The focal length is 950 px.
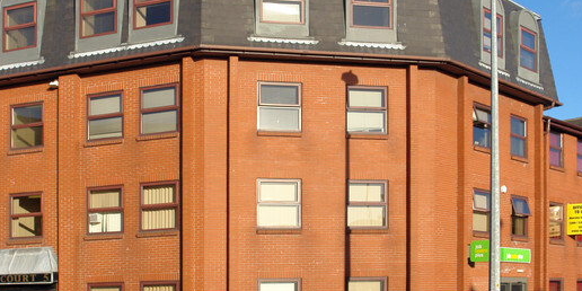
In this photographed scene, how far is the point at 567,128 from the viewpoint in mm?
37039

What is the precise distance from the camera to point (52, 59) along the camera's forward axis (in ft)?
98.5

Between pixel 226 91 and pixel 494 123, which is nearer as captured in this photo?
pixel 494 123

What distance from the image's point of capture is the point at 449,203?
29694mm

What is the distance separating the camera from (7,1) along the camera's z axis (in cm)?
3119

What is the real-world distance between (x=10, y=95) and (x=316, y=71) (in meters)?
10.4

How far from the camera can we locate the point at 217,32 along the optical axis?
2776cm

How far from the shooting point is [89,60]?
29.3 metres

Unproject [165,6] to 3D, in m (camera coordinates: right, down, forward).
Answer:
(-3.82, -4.23, 28.69)

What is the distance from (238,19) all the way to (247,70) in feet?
5.01

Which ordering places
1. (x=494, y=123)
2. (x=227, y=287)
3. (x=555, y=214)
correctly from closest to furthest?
1. (x=494, y=123)
2. (x=227, y=287)
3. (x=555, y=214)

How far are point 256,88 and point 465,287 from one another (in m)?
8.97

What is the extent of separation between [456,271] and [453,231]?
1223mm

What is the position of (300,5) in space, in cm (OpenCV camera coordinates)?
(29, -425, 2871)

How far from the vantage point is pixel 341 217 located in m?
28.4

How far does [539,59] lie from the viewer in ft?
114

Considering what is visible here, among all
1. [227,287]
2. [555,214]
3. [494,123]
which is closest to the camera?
[494,123]

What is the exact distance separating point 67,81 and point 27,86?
189 centimetres

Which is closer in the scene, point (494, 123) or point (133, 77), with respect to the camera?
point (494, 123)

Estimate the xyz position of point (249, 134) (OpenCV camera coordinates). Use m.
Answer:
(-1.22, -0.32, 28.13)

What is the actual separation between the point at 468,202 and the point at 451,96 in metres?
3.39

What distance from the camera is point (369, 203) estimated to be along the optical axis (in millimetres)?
28663

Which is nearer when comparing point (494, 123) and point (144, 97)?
point (494, 123)
